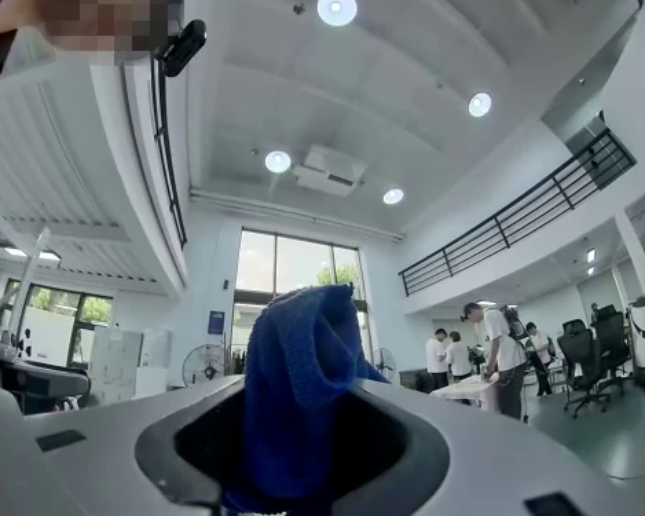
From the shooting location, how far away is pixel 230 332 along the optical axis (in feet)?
11.567

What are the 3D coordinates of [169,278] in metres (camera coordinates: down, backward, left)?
(0.275, -2.550, 2.233)

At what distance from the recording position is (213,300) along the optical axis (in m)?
3.639

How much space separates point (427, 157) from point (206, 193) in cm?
562.8

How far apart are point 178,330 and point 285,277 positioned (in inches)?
103.34

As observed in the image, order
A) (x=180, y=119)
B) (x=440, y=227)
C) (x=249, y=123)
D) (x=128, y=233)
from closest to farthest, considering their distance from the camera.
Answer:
1. (x=128, y=233)
2. (x=180, y=119)
3. (x=249, y=123)
4. (x=440, y=227)

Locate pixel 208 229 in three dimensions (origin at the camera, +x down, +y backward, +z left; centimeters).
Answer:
(-69.6, -427.1, 257.0)

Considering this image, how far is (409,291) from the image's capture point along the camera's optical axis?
5.829m

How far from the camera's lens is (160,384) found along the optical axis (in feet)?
7.374

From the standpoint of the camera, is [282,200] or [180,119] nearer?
[180,119]

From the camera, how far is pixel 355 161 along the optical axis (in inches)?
176.69

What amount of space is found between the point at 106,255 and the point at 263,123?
3.987 meters

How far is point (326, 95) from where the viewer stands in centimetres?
369.8

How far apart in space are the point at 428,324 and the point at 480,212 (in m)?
3.453

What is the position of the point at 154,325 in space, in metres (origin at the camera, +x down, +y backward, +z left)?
(1.188, -2.891, 3.002)

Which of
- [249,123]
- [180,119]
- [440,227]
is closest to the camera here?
[180,119]

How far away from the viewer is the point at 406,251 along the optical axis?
6.180 meters

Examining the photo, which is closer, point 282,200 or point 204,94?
point 204,94

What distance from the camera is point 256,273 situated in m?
4.565

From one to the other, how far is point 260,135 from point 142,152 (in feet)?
11.948

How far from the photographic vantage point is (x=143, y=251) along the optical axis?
187.0 centimetres

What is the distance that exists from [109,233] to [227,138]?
3507 millimetres

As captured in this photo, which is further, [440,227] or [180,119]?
[440,227]
